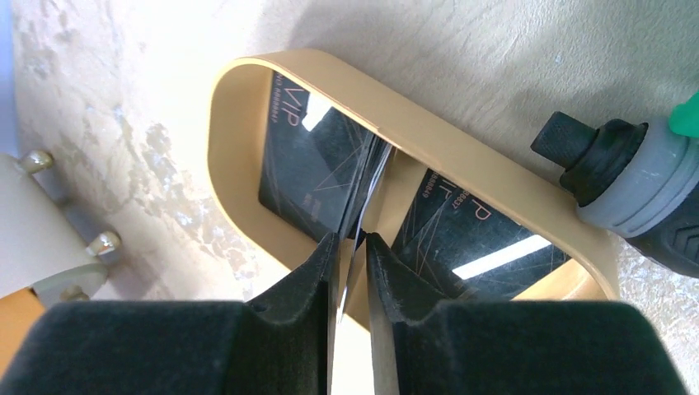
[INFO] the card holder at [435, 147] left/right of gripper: right
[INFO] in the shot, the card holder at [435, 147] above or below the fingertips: above
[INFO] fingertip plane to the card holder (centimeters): 1
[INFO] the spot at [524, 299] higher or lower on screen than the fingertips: lower
